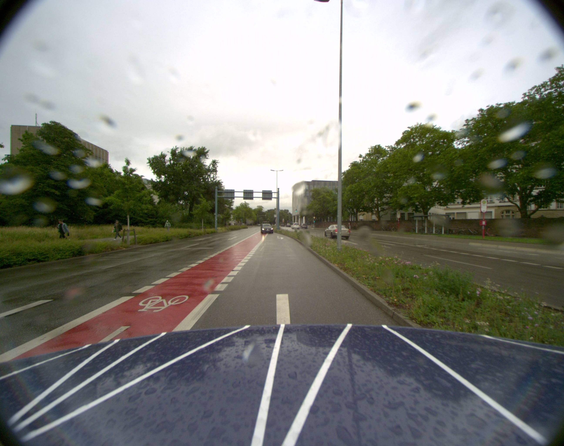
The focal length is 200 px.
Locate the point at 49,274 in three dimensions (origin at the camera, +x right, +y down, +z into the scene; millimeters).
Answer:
(-9733, 2062, 8238)

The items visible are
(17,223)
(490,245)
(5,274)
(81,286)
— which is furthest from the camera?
(17,223)

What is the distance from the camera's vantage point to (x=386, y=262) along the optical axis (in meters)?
6.46

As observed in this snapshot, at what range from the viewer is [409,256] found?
1016cm

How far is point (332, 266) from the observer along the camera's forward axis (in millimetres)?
7014

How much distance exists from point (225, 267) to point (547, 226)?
113 feet

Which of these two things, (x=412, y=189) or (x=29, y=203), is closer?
(x=29, y=203)

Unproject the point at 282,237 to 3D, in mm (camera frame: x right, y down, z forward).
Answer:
(-51, 1372, 22836)

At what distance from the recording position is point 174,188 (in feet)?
130

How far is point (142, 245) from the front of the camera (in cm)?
1479

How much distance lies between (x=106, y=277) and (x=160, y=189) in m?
37.9

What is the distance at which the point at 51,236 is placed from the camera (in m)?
14.8

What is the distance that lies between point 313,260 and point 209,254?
6157mm

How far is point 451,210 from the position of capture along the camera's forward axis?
176 ft

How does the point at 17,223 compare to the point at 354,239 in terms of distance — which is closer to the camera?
the point at 354,239

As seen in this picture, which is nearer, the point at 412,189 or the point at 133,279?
the point at 133,279

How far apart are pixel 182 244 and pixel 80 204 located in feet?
43.1

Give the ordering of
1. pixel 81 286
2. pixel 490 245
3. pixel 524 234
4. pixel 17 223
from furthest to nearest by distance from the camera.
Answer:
1. pixel 524 234
2. pixel 17 223
3. pixel 490 245
4. pixel 81 286

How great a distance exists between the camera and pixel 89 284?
5778 mm

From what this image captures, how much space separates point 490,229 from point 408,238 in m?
13.1

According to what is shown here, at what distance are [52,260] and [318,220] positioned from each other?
236 feet

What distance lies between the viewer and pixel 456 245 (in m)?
16.5

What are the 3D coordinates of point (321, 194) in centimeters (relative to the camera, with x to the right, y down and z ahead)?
(1434, -1147, 7492)
